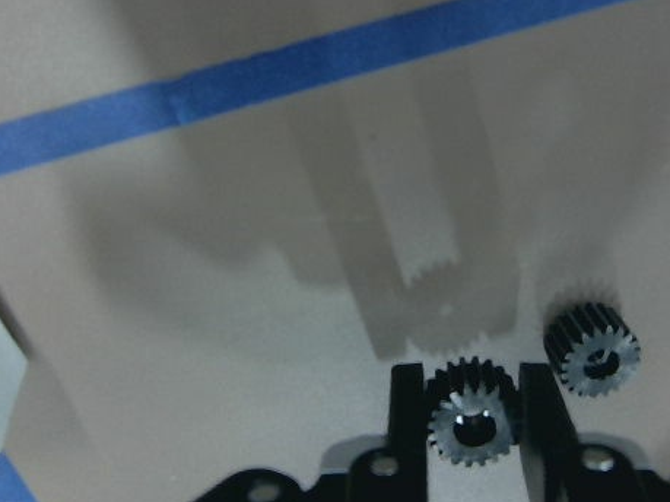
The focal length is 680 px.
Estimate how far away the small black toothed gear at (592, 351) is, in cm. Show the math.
True span ≈ 2.3 cm
Opposite edges: (562, 312), (620, 386)
Apparent span = √((620 − 562)² + (386 − 312)²) = 94 px
Distance = focal length × true span / apparent span = 680 × 2.3 / 94 = 16.6 cm
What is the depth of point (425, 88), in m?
0.143
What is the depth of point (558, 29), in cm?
14.4
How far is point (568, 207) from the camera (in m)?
0.161
